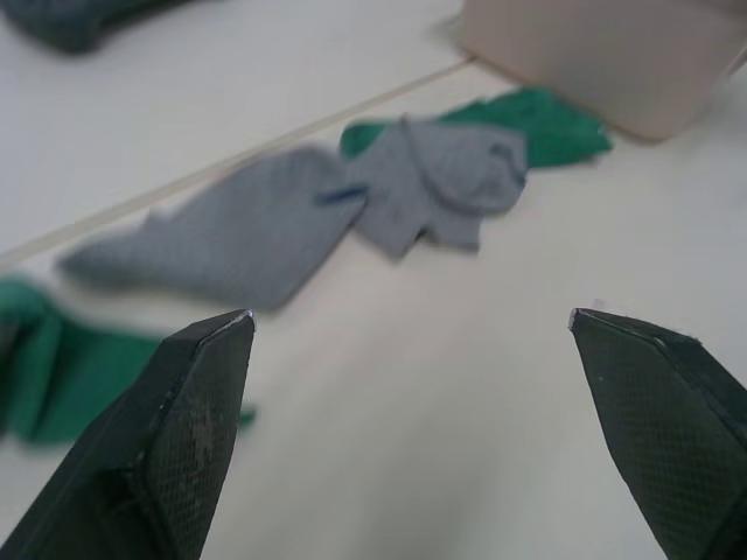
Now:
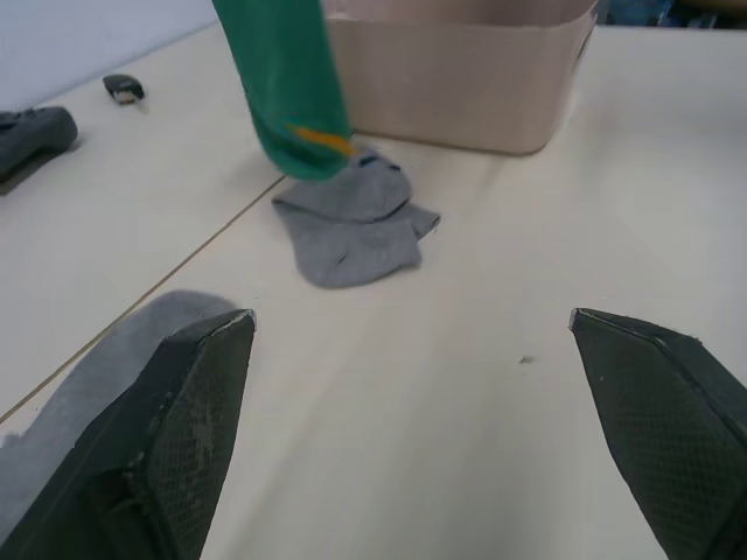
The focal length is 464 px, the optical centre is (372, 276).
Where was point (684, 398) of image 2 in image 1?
on the gripper
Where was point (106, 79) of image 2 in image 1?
out of view
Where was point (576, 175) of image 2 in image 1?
[686, 171]
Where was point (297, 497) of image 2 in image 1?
[380, 342]
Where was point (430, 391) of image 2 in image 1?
[509, 301]
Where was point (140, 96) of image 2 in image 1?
out of view
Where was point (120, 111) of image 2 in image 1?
out of view
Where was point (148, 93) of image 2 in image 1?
out of view
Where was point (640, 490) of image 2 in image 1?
on the gripper
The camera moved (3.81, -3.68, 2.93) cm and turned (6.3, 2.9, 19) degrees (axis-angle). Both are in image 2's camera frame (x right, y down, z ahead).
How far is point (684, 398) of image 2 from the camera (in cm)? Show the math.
In image 1: it moves with the camera, so can't triangulate
Estimated depth ≈ 6.5 cm
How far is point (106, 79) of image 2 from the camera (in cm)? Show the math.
In image 1: out of view, so can't triangulate
Estimated depth ≈ 54.3 cm
